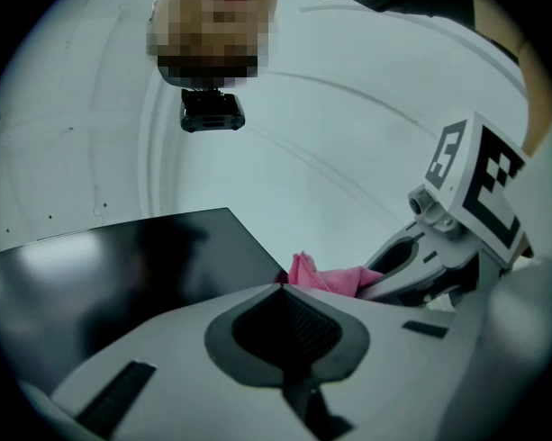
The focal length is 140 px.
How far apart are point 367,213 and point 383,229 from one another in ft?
0.245

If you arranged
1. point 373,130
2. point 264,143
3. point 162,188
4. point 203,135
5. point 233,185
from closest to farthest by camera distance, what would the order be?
point 373,130
point 264,143
point 233,185
point 203,135
point 162,188

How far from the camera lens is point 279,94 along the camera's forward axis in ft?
1.602

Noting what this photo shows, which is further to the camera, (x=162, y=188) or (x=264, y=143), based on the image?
(x=162, y=188)

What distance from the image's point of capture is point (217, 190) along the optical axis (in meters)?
0.961

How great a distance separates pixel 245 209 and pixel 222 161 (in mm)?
383

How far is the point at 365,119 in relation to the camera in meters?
0.332

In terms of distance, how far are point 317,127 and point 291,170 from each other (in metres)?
0.198

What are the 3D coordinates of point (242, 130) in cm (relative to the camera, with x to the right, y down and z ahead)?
(-18.9, -51.2, 67.5)

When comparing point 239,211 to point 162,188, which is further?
point 162,188

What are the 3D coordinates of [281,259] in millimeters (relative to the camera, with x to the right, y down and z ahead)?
(28, 205, 693)

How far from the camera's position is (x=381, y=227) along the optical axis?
38.0 cm

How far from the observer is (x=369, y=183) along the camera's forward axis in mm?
378

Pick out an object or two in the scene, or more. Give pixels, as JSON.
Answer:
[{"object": "cloth", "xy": [324, 278]}]

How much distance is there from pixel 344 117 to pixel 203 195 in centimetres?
116.2

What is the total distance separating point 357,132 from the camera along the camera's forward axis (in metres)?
0.360

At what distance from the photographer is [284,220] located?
0.625 meters

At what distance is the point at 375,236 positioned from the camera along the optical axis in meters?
0.396
